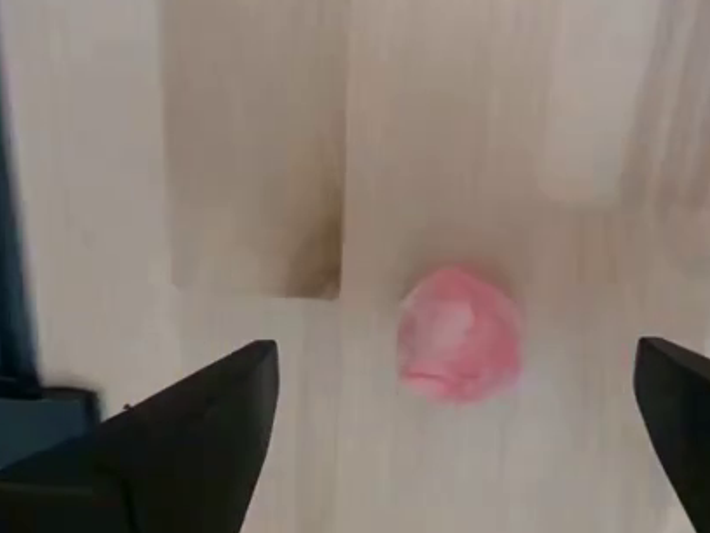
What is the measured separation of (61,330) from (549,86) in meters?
0.136

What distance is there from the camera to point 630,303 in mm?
125

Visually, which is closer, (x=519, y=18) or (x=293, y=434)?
(x=519, y=18)

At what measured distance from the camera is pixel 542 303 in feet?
0.421

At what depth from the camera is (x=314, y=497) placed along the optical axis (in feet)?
0.506

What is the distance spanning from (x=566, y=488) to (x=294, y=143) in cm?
11.0

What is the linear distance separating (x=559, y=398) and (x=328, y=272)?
65 mm

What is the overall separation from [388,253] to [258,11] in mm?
60

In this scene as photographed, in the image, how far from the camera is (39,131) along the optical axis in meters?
0.140

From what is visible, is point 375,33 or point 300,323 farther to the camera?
point 300,323

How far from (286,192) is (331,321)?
0.033 meters

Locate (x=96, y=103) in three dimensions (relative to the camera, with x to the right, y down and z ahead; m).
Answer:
(-0.060, -0.038, 0.135)

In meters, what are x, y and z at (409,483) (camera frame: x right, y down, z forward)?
(0.015, 0.058, 0.148)

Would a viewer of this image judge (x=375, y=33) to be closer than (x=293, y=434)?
Yes

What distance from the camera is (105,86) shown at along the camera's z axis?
0.133 m

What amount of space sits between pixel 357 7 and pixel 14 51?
0.266 feet

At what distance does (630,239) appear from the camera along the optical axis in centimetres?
12.1

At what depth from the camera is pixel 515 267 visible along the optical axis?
5.01 inches

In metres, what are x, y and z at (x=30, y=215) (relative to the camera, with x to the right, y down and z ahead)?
(-0.081, -0.013, 0.146)

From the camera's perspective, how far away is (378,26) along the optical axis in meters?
0.119

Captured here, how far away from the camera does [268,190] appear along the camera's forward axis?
0.133 meters
